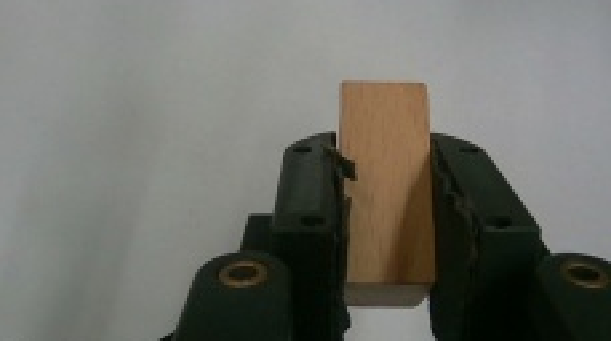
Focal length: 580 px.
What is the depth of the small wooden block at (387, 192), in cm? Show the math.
Real size: about 1.2 cm
Opposite edges: (347, 194), (429, 191)
Apparent size = sqrt((429 - 347)^2 + (194 - 191)^2) = 82 px
Distance from the camera = focal length * real size / apparent size = 580 * 1.2 / 82 = 8.5 cm
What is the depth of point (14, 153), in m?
0.184
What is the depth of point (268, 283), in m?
0.068
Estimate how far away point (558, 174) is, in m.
0.184
